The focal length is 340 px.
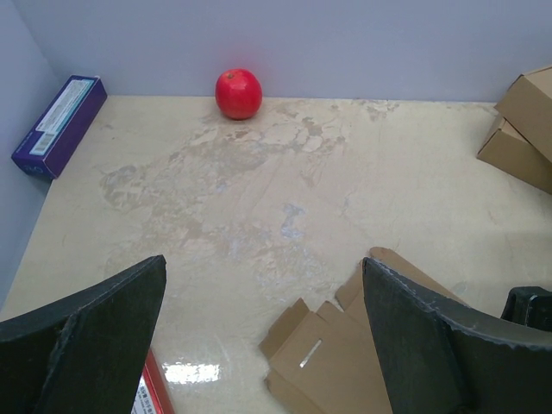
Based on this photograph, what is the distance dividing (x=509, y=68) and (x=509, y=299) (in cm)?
54.7

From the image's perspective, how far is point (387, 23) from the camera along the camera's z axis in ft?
1.71

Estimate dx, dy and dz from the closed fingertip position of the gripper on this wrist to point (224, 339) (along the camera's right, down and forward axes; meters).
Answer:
(-0.057, 0.125, 0.239)

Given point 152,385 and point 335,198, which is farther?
point 335,198

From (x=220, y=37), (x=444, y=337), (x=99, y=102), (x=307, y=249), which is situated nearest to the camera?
(x=444, y=337)

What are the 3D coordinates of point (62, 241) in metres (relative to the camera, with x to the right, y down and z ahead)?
(-0.288, 0.042, 0.438)

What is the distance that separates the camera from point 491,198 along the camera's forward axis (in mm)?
521

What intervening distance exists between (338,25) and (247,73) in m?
0.16

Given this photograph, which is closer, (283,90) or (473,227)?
(473,227)

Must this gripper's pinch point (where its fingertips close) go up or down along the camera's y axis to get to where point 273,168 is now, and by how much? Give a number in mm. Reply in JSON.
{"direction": "up", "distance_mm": 89}

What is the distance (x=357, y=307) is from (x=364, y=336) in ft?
0.12

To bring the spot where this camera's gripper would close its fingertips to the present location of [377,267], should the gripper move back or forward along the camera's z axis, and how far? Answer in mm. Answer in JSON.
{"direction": "back", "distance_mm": 20}

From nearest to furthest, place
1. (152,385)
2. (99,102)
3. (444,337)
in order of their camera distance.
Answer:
(444,337), (152,385), (99,102)

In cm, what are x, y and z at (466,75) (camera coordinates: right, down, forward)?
(33.4, -24.3, 60.2)

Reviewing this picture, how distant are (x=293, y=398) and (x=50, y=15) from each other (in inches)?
24.15

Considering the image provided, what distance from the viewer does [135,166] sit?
512mm

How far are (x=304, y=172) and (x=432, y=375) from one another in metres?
0.46

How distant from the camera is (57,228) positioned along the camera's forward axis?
448 millimetres

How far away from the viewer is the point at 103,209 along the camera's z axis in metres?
0.47

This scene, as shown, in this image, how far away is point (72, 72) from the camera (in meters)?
0.56

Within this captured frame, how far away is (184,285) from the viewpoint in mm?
417

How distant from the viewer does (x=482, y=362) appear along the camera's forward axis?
0.203 ft

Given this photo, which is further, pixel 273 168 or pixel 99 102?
pixel 99 102

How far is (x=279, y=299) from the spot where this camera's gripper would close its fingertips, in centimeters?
28.1

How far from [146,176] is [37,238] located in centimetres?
16.1

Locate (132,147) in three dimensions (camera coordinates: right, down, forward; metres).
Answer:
(-0.237, -0.098, 0.531)

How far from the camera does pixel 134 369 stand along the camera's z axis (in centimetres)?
11.6
